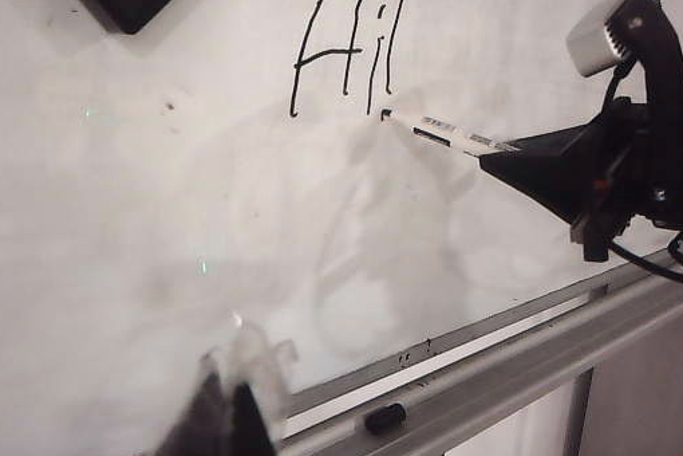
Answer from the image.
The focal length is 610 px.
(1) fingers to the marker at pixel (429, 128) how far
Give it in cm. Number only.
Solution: 36.4
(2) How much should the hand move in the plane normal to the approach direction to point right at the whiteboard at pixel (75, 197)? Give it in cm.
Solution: 10.3 to the left, 10.1 down
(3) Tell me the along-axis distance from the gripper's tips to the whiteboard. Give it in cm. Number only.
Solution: 20.6
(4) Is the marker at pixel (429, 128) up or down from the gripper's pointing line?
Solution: down
